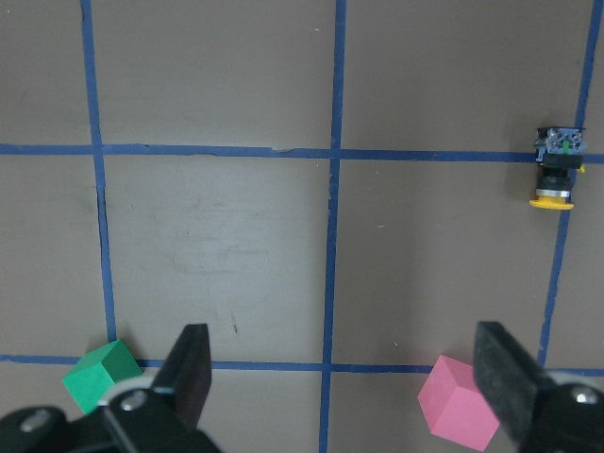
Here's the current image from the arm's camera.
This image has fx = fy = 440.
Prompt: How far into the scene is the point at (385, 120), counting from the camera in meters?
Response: ~0.432 m

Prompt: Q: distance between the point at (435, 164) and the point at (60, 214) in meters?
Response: ~0.387 m

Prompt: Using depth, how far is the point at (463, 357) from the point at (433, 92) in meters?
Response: ~0.286 m

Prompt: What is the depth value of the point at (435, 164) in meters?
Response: ~0.442 m

